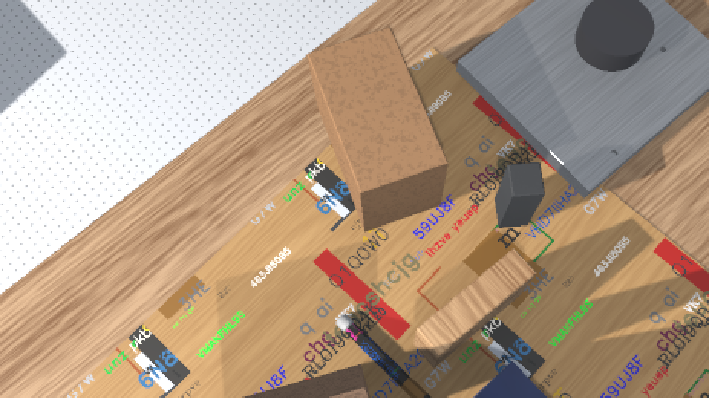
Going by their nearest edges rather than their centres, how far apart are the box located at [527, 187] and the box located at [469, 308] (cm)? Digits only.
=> 3
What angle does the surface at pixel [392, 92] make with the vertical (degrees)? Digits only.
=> 90
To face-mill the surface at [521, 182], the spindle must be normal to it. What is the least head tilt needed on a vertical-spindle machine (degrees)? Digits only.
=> 0
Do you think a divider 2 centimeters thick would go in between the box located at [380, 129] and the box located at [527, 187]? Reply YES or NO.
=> YES.
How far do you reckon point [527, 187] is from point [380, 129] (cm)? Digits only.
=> 9
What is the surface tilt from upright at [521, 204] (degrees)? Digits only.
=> 0
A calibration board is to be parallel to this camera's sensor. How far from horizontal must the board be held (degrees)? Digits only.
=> 21
